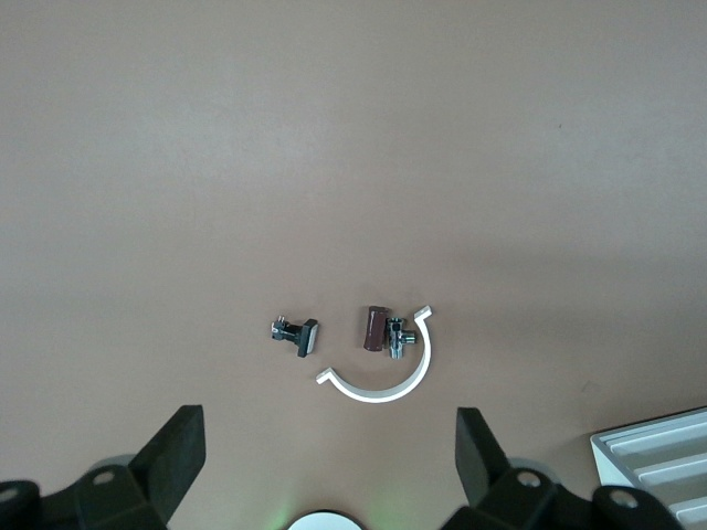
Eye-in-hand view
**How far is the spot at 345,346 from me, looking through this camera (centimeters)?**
The camera is 64.5 cm from the spot at 345,346.

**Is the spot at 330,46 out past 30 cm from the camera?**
Yes

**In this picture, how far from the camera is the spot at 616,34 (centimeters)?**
I'd say 55.1 cm.

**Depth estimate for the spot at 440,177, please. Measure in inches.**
Roughly 23.4 in from the viewpoint.

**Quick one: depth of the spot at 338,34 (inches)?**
Estimated at 22.2 in.

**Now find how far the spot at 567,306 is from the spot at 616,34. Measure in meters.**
Straight line: 0.367 m.

